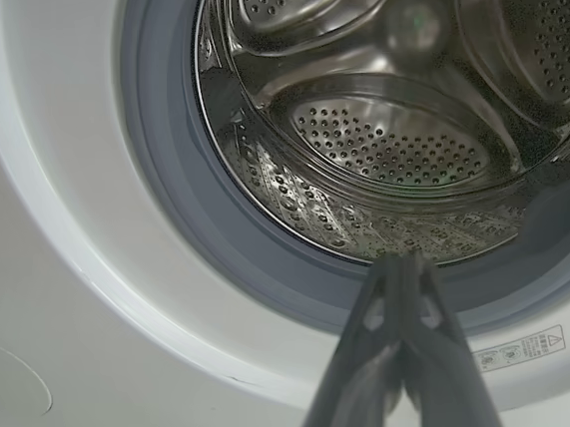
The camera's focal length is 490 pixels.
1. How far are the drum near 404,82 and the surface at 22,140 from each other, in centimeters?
45.7cm
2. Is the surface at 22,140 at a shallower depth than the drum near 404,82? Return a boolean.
true
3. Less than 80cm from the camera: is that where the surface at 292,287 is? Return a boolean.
true
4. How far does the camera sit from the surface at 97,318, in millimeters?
436mm
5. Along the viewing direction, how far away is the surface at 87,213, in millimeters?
406mm
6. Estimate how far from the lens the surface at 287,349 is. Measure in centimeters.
43.1cm
